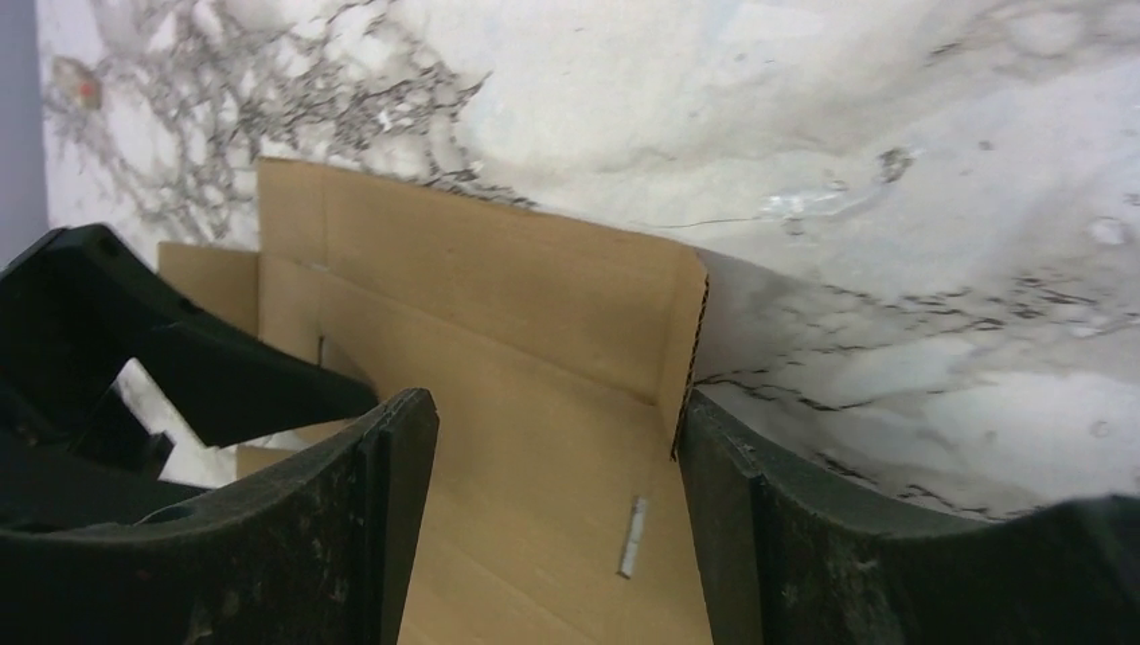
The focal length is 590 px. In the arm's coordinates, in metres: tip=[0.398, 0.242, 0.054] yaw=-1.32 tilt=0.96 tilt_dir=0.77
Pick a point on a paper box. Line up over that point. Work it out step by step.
Paper box: at (520, 309)
Going straight down, the gripper lands at: (627, 379)
Error right in the image ≈ -0.041 m
Error up in the image ≈ 0.021 m
Image right, in the arm's axes = (cos(yaw), sin(yaw)) = (cos(-1.32), sin(-1.32)) = (0.248, -0.969)
Image up, in the arm's axes = (-sin(yaw), cos(yaw)) = (0.969, 0.248)
Move = error right · image right + error up · image up = -0.041 · (0.248, -0.969) + 0.021 · (0.969, 0.248) = (0.010, 0.045) m
Target = tip + move = (0.398, 0.242) + (0.010, 0.045) = (0.408, 0.287) m
Length of the move = √(0.010² + 0.045²) = 0.046 m
Already lined up (within 0.02 m)? 0.046 ≥ 0.02, so no
